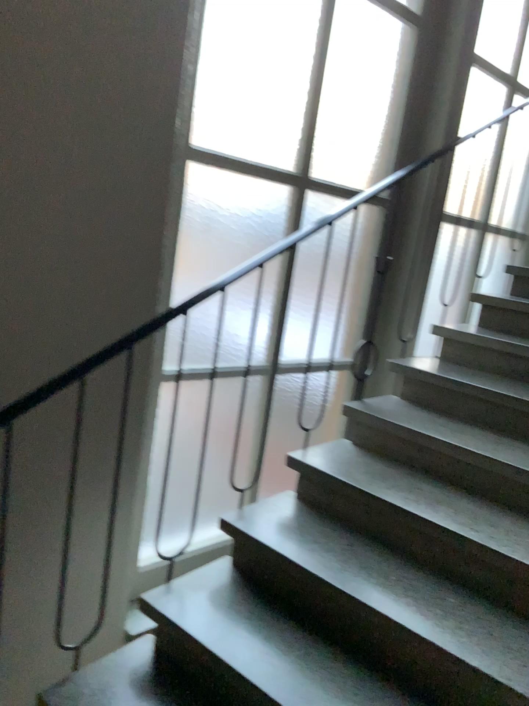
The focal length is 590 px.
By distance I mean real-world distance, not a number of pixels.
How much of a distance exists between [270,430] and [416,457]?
829 millimetres

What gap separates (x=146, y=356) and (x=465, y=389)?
1.31 m

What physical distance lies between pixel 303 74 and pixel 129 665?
7.58ft

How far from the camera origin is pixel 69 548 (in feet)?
6.29

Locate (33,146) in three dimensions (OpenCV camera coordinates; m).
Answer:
(-0.60, -0.52, 1.55)

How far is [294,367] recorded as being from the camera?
262 centimetres

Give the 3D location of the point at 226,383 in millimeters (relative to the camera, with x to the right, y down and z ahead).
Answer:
(-166, 169, 2617)

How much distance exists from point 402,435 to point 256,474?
89 cm

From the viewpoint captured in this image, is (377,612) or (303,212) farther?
(303,212)

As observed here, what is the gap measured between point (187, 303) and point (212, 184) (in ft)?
2.24

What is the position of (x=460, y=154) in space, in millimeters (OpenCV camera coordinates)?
(1130, -1095, 3395)

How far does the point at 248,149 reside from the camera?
239 centimetres

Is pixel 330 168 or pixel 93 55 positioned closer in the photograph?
pixel 93 55

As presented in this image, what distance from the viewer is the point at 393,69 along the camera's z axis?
9.62ft

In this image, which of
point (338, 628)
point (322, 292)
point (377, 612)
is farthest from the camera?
point (322, 292)

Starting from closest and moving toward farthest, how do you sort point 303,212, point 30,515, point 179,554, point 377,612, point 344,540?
point 377,612
point 30,515
point 344,540
point 179,554
point 303,212

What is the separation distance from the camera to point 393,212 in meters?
2.92

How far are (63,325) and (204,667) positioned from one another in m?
1.02

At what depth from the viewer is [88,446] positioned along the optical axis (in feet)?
6.17

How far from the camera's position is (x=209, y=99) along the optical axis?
2209mm

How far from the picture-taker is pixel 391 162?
294 cm

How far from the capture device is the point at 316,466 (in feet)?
6.88

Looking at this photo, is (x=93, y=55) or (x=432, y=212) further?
(x=432, y=212)
